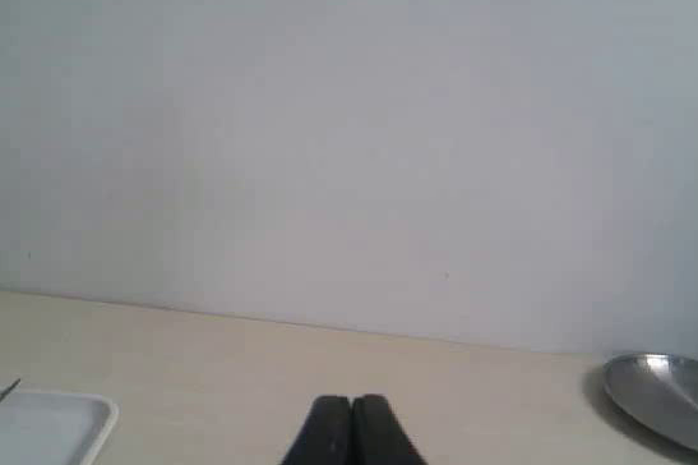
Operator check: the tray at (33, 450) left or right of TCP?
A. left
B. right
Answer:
A.
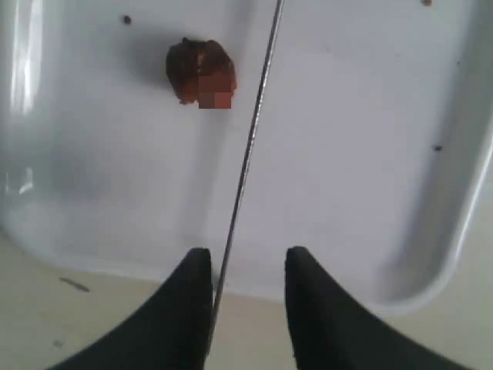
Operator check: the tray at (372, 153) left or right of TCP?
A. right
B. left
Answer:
A.
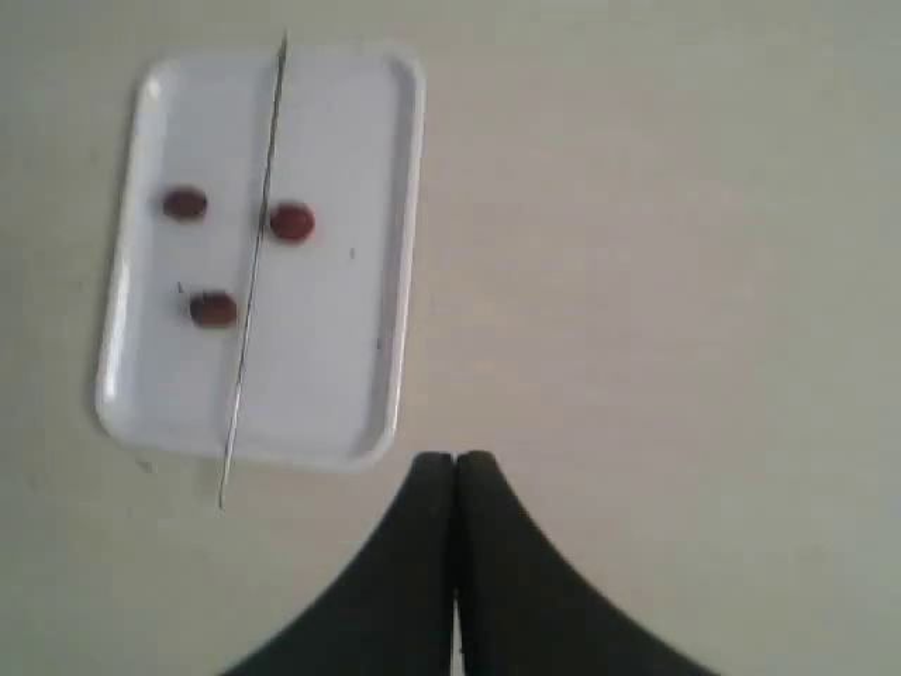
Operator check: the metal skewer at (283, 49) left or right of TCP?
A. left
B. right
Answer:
A.
